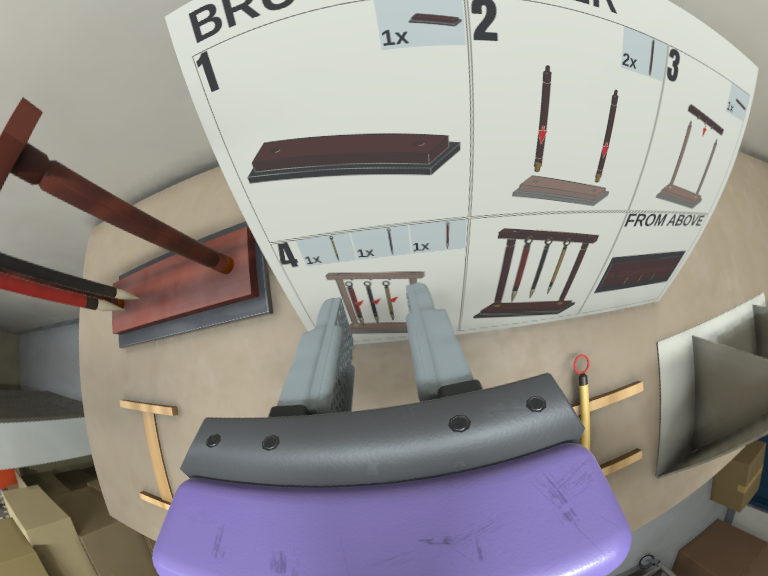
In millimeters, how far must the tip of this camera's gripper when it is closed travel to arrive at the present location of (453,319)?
127

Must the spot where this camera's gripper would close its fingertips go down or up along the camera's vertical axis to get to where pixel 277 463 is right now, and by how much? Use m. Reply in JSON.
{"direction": "down", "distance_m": 0.025}

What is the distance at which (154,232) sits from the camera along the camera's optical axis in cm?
17.9

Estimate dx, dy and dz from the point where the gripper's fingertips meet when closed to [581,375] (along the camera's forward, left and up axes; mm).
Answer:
(90, -204, -76)

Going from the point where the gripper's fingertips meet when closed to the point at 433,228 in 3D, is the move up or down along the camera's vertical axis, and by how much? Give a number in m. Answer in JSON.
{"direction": "up", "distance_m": 0.052}

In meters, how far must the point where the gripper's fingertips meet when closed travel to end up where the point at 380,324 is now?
0.11

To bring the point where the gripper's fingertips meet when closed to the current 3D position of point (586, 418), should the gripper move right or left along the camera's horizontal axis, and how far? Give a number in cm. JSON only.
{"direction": "right", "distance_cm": 21.1}

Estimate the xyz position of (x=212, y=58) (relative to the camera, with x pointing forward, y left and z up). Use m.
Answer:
(0.095, 0.085, 0.113)

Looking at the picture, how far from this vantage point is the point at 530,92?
0.11 meters

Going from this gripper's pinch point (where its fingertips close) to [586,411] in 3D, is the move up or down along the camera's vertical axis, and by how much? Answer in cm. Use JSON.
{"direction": "down", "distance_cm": 11.3}

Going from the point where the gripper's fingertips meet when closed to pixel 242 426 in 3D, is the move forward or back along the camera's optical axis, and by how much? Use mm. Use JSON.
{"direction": "back", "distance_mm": 89}

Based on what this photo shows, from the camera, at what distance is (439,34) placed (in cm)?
9.6

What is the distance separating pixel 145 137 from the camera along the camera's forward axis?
272 millimetres

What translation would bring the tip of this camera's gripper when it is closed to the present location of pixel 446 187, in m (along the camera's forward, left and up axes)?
(0.008, -0.039, 0.072)

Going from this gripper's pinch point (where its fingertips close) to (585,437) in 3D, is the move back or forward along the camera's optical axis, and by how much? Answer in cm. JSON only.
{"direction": "forward", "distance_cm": 7.4}

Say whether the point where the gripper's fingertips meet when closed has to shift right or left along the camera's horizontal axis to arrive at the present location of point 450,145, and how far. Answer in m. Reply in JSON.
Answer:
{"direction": "right", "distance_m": 0.038}

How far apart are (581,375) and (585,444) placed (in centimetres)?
7.7

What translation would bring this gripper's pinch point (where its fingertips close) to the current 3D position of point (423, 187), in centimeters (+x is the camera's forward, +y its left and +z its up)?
(0.8, -2.6, 7.2)
